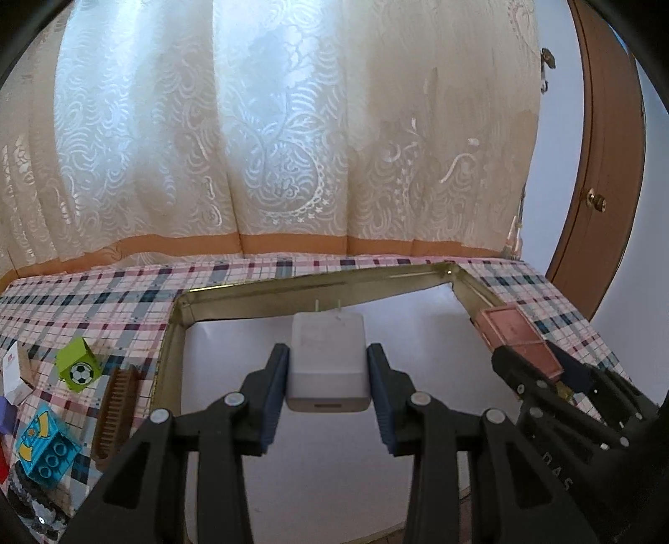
Could you figure out which of point (422, 379) and point (235, 247) is farther away?
[a] point (235, 247)
[b] point (422, 379)
Answer: [a] point (235, 247)
depth of point (176, 188)
[a] 26.6 cm
[b] 14.2 cm
Answer: [a] 26.6 cm
Give me the depth of point (310, 408).
[a] 30.8 cm
[b] 10.3 cm
[c] 21.4 cm
[d] 14.9 cm
Answer: [b] 10.3 cm
Looking at this photo, is point (141, 340) or point (256, 226) farther from where the picture was taken?
[a] point (256, 226)
[b] point (141, 340)
Answer: [a] point (256, 226)
I want to know how far point (213, 288) is from the camera.
[a] 57.7 cm
[b] 20.0 cm
[c] 40.5 cm
[d] 28.4 cm
Answer: [b] 20.0 cm
